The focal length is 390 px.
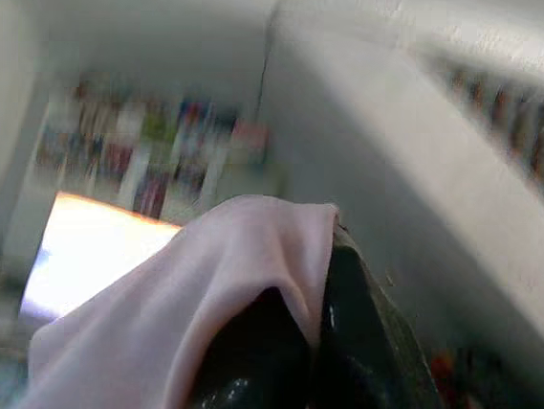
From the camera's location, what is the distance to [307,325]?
0.203ft

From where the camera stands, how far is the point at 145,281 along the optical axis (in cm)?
8.7

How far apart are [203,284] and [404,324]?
1.47 inches

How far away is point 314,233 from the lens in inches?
2.99

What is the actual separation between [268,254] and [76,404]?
5.1 centimetres

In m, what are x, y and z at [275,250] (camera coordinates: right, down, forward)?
(0.001, 0.008, 0.070)

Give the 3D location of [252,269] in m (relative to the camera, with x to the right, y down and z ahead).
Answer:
(-0.003, 0.011, 0.065)

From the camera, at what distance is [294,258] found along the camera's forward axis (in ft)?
0.234

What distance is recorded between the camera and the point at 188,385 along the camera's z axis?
60 millimetres

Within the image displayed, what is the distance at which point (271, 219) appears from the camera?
0.081m

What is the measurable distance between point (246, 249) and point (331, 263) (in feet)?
0.050

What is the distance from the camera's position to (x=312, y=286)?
0.214ft

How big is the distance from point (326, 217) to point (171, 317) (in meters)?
0.038

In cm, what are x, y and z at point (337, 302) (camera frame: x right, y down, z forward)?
(1.1, 1.6, 6.3)

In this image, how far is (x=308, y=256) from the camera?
0.233ft

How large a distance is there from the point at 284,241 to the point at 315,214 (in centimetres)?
1.3

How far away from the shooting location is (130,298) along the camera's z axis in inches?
3.37
